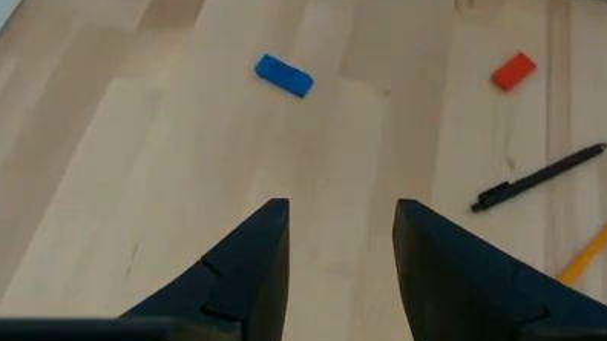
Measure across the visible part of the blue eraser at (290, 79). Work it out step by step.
Actual size ≈ 5.1 cm
Opposite edges: (258, 63), (310, 89)
Apparent size = √((310 − 258)² + (89 − 63)²) = 58 px
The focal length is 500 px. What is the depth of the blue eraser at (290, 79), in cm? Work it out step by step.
Distance from the camera = focal length × actual size / apparent size = 500 × 5.1 / 58 = 44.0 cm
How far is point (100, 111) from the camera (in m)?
0.407
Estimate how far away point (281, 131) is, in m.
0.414
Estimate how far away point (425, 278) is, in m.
0.085
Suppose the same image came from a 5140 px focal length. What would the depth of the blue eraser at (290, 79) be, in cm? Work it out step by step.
Distance from the camera = focal length × actual size / apparent size = 5140 × 5.1 / 58 = 452.0 cm
